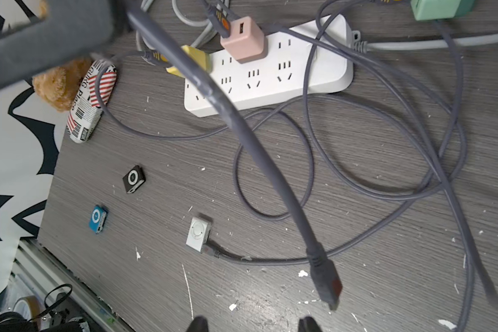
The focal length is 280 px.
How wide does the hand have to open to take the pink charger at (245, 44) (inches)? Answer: Close to 1.7 inches.
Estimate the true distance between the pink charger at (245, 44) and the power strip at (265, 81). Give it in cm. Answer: Just about 4.6 centimeters.
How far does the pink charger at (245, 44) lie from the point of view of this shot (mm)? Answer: Estimated at 322 millimeters.
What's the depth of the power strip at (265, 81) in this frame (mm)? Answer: Roughly 344 millimeters from the viewpoint.
